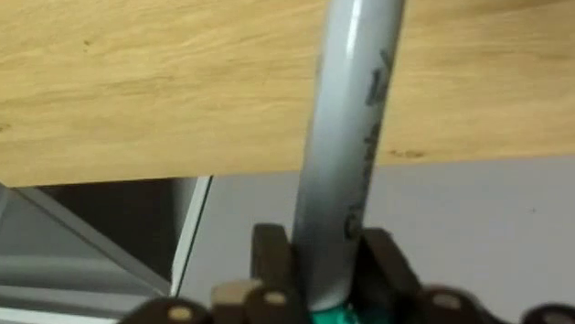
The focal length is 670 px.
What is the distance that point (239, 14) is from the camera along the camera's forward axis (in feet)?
1.42

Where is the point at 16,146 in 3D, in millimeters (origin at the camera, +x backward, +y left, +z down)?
(-653, 274, -16)

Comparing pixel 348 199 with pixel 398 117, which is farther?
pixel 398 117

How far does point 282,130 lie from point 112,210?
0.52 m

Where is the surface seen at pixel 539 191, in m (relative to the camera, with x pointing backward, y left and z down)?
(-0.886, -0.308, 0.039)

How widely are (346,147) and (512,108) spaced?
0.34 metres

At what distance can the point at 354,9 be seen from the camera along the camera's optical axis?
0.13 m

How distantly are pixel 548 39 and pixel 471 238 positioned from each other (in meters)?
0.52

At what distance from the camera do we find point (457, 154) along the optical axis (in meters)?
0.51

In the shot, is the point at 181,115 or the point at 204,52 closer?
the point at 204,52

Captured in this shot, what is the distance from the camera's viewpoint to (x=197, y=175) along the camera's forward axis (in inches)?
24.66

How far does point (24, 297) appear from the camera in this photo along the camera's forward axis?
120.4cm

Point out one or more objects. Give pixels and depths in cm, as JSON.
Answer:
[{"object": "marker", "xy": [355, 97], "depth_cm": 13.7}]

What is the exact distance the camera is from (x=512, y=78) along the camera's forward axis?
1.425 ft

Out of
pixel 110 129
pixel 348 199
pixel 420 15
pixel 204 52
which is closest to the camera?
pixel 348 199

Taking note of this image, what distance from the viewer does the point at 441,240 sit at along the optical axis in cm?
90.8

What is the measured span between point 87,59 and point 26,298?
84.8cm

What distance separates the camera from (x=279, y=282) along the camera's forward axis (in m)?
0.14
